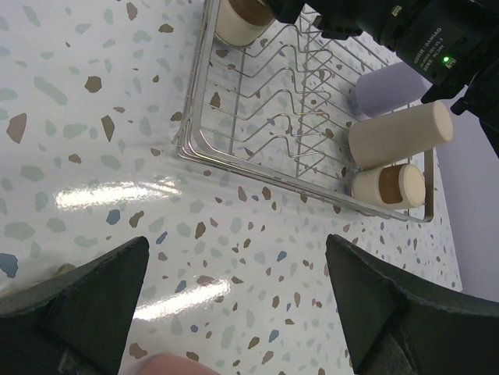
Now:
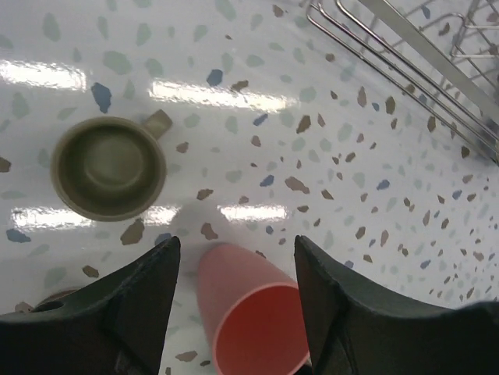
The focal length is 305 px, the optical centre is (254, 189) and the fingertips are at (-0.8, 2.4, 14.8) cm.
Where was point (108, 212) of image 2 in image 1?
out of view
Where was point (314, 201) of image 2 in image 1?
[227, 290]
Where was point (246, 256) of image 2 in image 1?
[179, 363]
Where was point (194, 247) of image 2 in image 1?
[127, 369]
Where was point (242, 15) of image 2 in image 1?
[126, 162]
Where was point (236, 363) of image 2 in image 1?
out of view
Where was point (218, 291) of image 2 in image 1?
out of view
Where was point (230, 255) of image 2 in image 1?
[163, 365]
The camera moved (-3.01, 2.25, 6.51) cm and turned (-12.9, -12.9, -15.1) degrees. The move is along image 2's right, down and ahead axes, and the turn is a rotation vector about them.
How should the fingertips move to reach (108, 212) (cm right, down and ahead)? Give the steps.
Match in image 1: out of view, so can't triangulate
Depth by eye ≈ 19.8 cm
Right of the camera = (x - centre x) × depth / focal length = (108 - 254) × 19.8 / 305 = -9.5 cm
Down from the camera = (y - centre y) × depth / focal length = (212 - 189) × 19.8 / 305 = 1.5 cm
Offset = (right, down, depth) - fingertips = (-9.5, 1.5, 19.8) - (-0.8, 2.4, 14.8) = (-8.7, -0.9, 5.0) cm
Would the fingertips close on that exact spot? no
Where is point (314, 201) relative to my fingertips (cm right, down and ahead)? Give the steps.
Match in image 1: (227, 290)
Lens distortion: small
With the camera's turn undone = (227, 290) rotated by (12.9, 12.9, 15.1) degrees = (280, 217)
Parallax in x = 280 - 314 = -34 px
Pixels from centre = 280 - 254 = 26 px
Depth = (focal length × move right - pixels from centre × move ahead) / parallax = (305 × (-3.01) - 26 × 6.51) / (-34) = (-918.05 - 169.26) / (-34) = -1087.31 / (-34) = 32.0 cm
Right of the camera = (x - centre x) × depth / focal length = (314 - 254) × 32.0 / 305 = 6.3 cm
Down from the camera = (y - centre y) × depth / focal length = (201 - 189) × 32.0 / 305 = 1.3 cm
Offset = (right, down, depth) - fingertips = (6.3, 1.3, 32.0) - (-0.8, 2.4, 14.8) = (7.1, -1.1, 17.2) cm
Would the fingertips close on that exact spot? no
